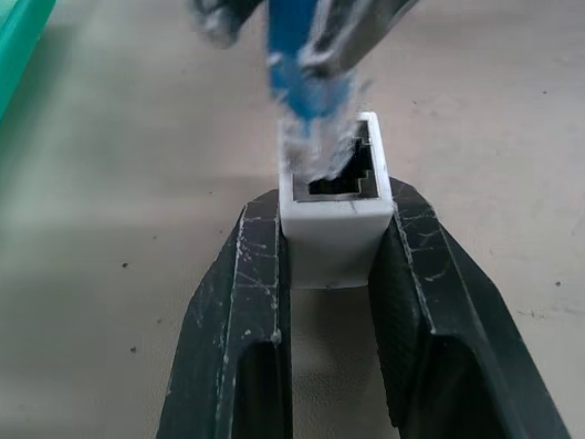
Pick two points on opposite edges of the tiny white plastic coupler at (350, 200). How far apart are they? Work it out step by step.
Actual size ~ 1.8 cm
Opposite edges: (280, 213), (392, 193)
Size in pixels = sqrt((392 - 280)**2 + (213 - 193)**2) = 114 px
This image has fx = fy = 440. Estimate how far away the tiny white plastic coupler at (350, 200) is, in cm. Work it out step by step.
Distance = focal length * actual size / size in pixels = 440 * 1.8 / 114 = 6.9 cm
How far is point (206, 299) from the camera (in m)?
0.065
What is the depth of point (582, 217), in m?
0.092
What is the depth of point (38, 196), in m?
0.104
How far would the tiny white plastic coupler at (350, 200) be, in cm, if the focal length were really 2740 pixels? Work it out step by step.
Distance = focal length * actual size / size in pixels = 2740 * 1.8 / 114 = 43.3 cm
